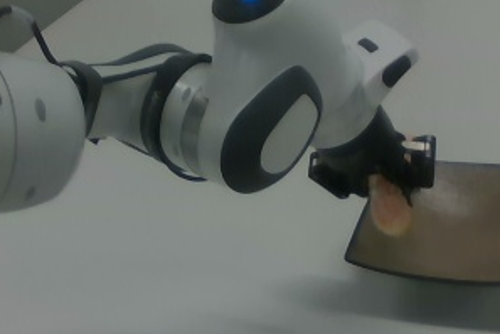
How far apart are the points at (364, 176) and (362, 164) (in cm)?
6.6
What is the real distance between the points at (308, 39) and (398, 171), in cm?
24.7
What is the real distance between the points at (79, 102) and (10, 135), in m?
0.068
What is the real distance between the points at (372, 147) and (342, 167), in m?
0.037
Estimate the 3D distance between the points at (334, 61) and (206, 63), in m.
0.107
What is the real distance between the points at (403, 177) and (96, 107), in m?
0.346
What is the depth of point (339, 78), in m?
0.869
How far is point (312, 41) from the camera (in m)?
0.824
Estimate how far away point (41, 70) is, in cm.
66.7
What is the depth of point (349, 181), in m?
1.058
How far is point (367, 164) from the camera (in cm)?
95.8
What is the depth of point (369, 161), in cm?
95.5
